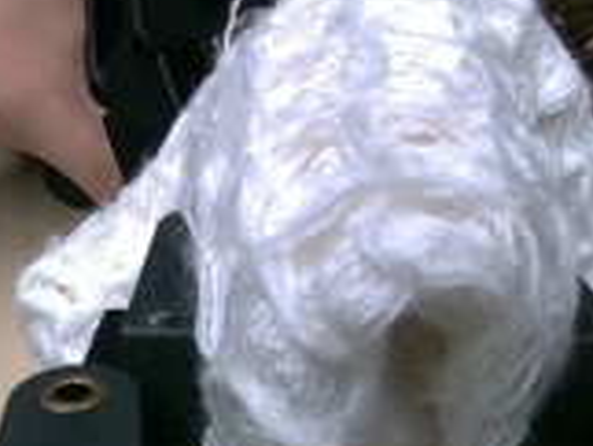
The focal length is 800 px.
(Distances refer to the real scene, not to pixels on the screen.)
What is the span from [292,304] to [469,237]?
1.5 centimetres

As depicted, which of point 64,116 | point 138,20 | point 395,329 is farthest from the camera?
point 64,116

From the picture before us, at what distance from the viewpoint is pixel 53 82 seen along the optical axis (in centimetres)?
20.0

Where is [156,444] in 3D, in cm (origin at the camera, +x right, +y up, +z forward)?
(-1.3, -2.1, 7.5)

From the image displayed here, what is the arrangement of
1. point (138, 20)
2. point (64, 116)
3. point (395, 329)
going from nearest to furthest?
point (395, 329), point (138, 20), point (64, 116)

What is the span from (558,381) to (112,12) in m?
0.147

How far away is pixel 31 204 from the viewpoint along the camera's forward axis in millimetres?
278

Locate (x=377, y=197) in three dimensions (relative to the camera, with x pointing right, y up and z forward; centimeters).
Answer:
(0.7, 0.2, 6.7)

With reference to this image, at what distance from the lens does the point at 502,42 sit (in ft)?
0.284

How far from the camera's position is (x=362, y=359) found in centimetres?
6.6

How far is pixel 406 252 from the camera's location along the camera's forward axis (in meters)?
0.064

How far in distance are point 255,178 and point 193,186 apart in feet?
0.063

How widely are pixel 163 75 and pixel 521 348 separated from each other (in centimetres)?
12.3

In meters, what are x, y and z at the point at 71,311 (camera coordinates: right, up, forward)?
(-0.028, -0.011, 0.098)

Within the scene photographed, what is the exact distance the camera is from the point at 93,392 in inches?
2.69

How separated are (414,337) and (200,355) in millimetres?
20

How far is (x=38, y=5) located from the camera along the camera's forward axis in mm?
199

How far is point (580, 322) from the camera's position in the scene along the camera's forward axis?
0.076 meters

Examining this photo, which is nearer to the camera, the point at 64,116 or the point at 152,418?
the point at 152,418

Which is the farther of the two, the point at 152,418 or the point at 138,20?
the point at 138,20

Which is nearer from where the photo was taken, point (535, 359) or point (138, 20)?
point (535, 359)

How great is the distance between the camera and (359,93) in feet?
0.245

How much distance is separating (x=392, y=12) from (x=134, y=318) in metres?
0.040
